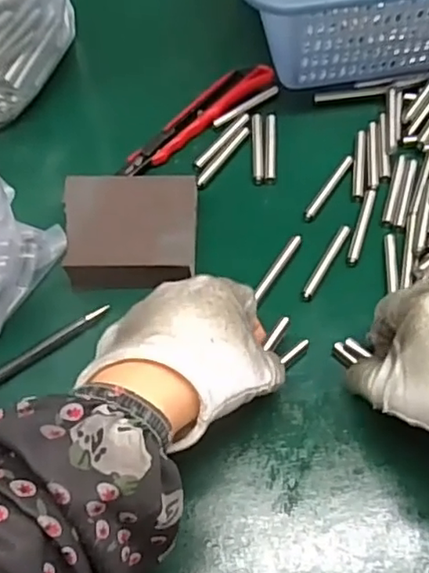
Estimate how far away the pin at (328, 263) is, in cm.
37.9
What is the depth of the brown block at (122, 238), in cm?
37.9
